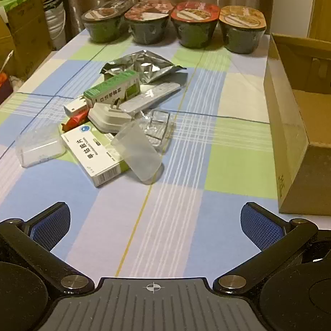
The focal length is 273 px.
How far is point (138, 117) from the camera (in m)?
0.503
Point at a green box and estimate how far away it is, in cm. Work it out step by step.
Position in the image: (114, 91)
Endpoints: (107, 79), (119, 103)
Span in pixels = √((119 − 107)² + (103 − 79)²) = 27 px
Physical span ≈ 5.1 cm
Distance = focal length × physical span ÷ span in pixels = 273 × 5.1 ÷ 27 = 51.6 cm
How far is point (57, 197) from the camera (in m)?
0.379
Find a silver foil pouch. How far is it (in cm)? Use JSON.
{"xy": [143, 67], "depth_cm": 57.2}
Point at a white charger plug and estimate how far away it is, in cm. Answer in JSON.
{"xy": [112, 117], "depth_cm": 43.6}
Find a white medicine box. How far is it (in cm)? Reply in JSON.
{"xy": [96, 155], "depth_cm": 40.5}
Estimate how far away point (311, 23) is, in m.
0.697
